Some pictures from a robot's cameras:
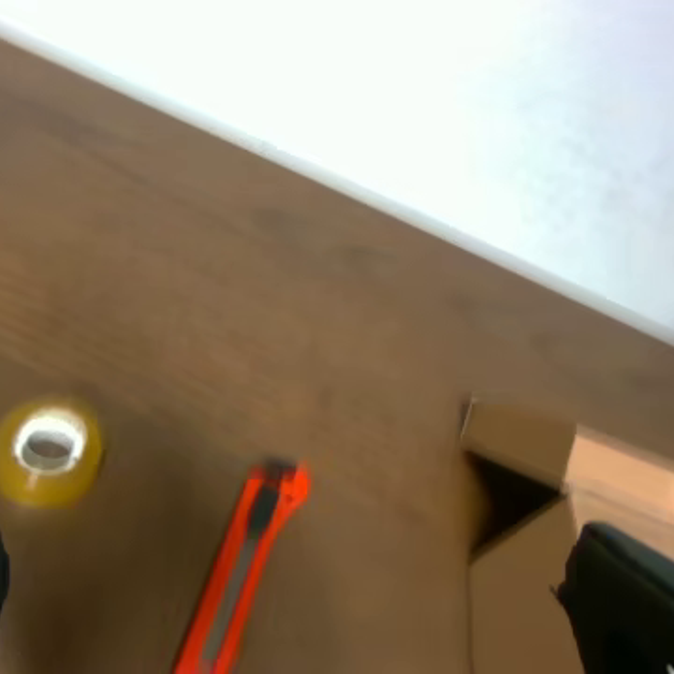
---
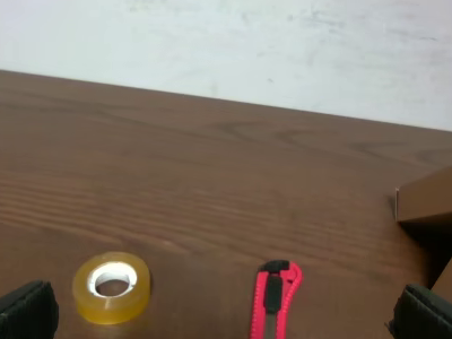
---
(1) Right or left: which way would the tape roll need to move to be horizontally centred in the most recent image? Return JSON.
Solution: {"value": "right"}
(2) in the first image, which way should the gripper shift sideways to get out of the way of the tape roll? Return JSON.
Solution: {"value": "right"}
